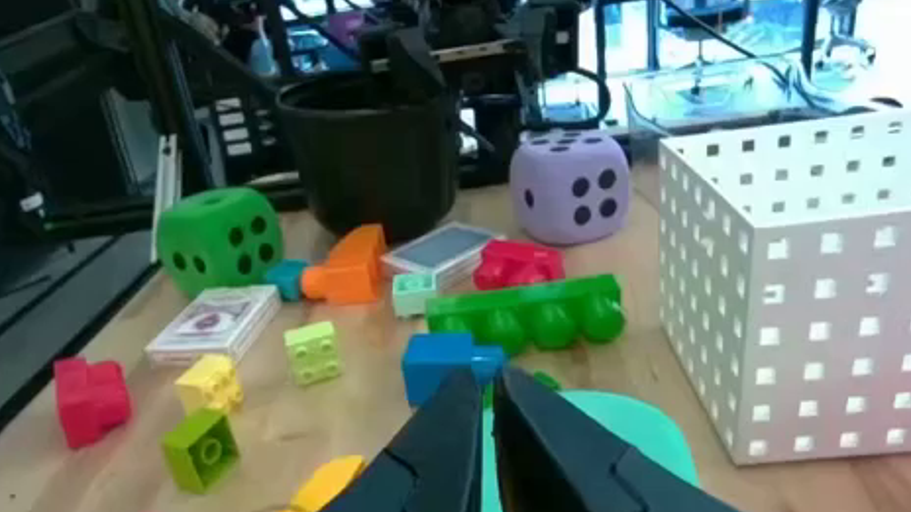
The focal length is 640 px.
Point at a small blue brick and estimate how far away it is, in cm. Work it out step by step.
Position in the image: (442, 350)
Edge pixels: (403, 373), (494, 347)
Size in pixels = sqrt((494 - 403)**2 + (373 - 347)**2) = 95 px
Actual size ~ 5.5 cm
Depth = focal length * actual size / size in pixels = 640 * 5.5 / 95 = 37.1 cm
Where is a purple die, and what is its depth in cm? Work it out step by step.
Position in the image: (568, 167)
Edge pixels: (511, 188), (629, 188)
Size in pixels = 629 - 511 = 118 px
Actual size ~ 10.0 cm
Depth = focal length * actual size / size in pixels = 640 * 10.0 / 118 = 54.2 cm
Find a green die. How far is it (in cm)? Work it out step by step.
Position in the image: (218, 236)
Edge pixels: (160, 252), (279, 228)
Size in pixels = sqrt((279 - 160)**2 + (252 - 228)**2) = 121 px
Actual size ~ 10.4 cm
Depth = focal length * actual size / size in pixels = 640 * 10.4 / 121 = 55.0 cm
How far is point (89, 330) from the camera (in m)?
0.54
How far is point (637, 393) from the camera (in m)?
0.36
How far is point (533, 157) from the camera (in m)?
0.54
